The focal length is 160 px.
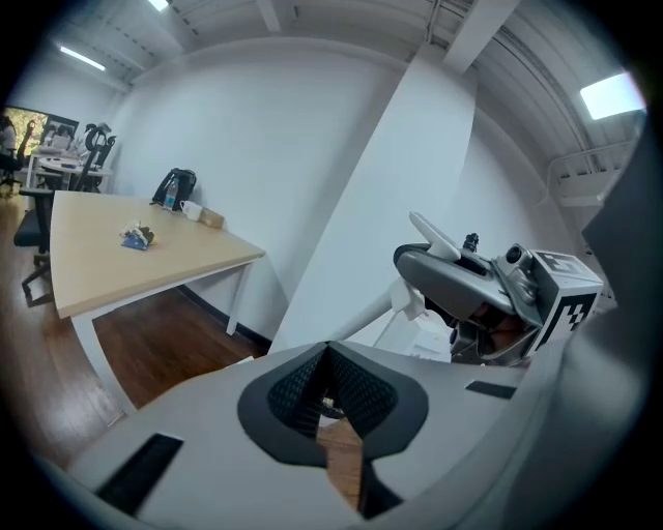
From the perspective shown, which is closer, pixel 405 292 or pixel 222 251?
pixel 405 292

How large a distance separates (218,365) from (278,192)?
1225 mm

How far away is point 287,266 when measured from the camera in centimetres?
102.4

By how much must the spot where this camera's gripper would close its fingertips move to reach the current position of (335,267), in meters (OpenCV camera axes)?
(0.024, -0.018, 0.649)

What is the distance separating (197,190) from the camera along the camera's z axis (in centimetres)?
99.2

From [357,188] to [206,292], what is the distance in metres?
1.38

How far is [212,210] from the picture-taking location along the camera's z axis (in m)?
1.01

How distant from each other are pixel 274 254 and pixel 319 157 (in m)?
0.71

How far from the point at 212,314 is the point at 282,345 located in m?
0.76

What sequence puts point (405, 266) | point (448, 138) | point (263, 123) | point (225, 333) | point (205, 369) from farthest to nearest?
point (225, 333) > point (263, 123) > point (205, 369) > point (448, 138) > point (405, 266)

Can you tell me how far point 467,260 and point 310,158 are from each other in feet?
3.49

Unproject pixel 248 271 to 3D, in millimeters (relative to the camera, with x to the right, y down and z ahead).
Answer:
(-545, 77, 987)

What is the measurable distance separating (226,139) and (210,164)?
0.772 feet

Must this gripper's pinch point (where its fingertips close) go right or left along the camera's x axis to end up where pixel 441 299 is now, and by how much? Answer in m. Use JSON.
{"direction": "right", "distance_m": 0.082}

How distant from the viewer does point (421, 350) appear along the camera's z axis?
0.75 meters

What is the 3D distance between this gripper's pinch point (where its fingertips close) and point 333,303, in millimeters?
699

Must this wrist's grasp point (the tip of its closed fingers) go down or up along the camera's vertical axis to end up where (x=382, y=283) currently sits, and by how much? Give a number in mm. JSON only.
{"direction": "down", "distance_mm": 62}

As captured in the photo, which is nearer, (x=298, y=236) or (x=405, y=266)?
(x=405, y=266)

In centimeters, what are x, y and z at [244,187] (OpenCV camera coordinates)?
(-59.1, -51.5, 97.0)

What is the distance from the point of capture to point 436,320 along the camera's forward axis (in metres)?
0.80

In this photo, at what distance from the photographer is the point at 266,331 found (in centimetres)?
110.8

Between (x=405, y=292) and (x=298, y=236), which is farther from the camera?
(x=298, y=236)

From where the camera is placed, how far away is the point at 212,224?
92.4cm

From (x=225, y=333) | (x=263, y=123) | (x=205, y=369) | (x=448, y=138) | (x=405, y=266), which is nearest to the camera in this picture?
(x=405, y=266)

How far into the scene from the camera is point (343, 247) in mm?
743

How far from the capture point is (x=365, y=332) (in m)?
0.81

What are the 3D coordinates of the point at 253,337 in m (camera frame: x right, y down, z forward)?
(-0.608, 0.630, 1.114)
